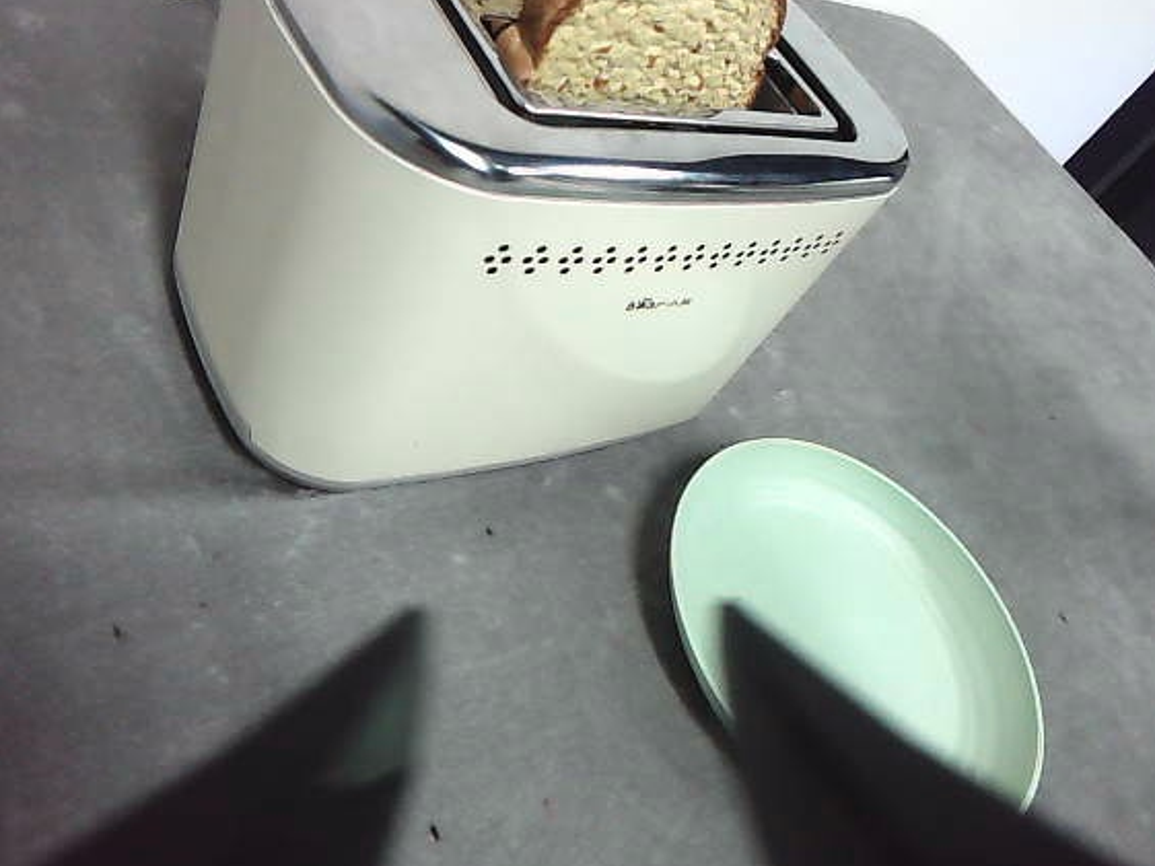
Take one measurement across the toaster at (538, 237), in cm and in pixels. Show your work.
Physical size ≈ 24.5 cm
Edge pixels: (193, 161), (800, 295)
Apparent size = √((800 − 193)² + (295 − 161)²) = 622 px
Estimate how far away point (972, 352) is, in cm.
68.8
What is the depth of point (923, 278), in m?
0.727
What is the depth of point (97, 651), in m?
0.306
